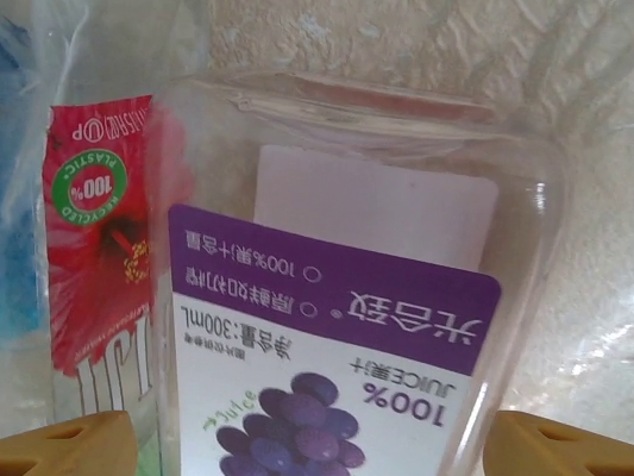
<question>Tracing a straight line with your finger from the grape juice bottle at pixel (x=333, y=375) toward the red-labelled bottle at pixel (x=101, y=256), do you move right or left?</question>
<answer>Left.</answer>
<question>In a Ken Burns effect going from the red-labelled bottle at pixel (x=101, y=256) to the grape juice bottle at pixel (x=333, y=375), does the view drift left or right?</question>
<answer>Right.</answer>
